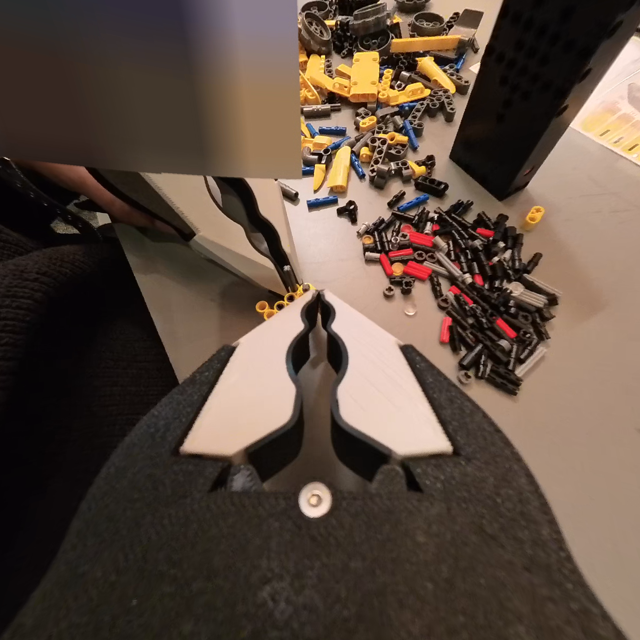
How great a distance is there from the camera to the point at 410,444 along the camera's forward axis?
6.5 centimetres

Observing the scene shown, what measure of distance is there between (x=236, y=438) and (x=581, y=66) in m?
0.209

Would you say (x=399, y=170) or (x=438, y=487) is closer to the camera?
(x=438, y=487)

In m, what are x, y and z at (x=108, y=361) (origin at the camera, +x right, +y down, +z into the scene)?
(-0.131, 0.026, 0.178)

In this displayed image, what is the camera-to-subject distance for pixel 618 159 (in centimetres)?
20.4

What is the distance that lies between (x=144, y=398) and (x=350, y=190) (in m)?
0.204

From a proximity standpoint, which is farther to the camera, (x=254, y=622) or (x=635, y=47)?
(x=635, y=47)

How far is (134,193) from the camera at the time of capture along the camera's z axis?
13.1 centimetres

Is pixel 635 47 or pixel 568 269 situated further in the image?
pixel 635 47

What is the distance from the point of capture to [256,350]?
0.095 metres

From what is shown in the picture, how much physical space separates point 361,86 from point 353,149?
0.209 feet

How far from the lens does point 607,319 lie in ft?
0.535

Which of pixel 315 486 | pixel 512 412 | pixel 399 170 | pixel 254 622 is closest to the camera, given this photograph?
pixel 254 622

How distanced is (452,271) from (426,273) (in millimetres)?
15

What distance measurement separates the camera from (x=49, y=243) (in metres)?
0.230

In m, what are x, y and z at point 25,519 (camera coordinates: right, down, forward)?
(-0.132, 0.090, 0.129)

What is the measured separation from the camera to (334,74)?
0.277 meters

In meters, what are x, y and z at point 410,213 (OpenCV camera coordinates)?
(0.067, -0.078, 0.207)

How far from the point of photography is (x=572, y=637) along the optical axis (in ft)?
0.123

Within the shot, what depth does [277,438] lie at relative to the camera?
6.7cm

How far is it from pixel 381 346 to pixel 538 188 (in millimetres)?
201

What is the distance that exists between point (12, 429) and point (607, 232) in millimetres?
353

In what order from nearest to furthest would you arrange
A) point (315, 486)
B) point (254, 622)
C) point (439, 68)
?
point (254, 622) → point (315, 486) → point (439, 68)
